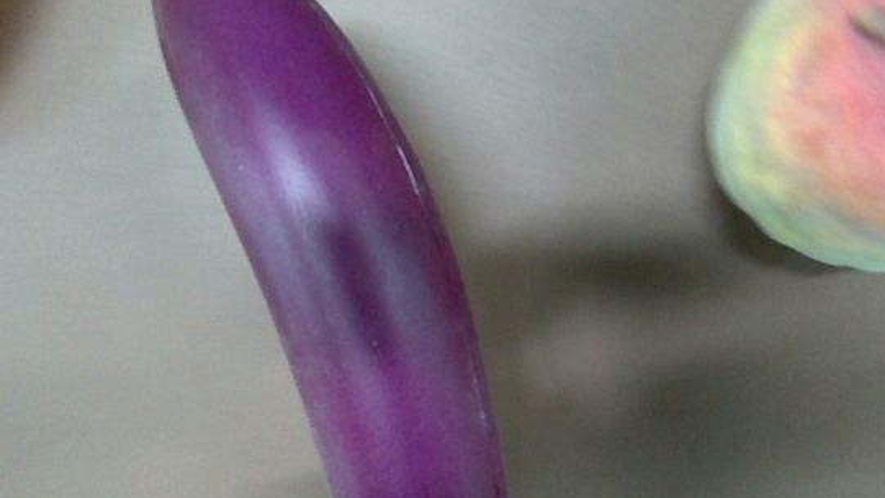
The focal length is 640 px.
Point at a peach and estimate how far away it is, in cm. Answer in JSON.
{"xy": [851, 118], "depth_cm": 13.8}
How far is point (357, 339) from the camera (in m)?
0.110
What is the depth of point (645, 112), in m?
0.179
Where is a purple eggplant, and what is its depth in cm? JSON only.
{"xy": [309, 156], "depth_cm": 10.5}
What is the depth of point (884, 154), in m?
0.139
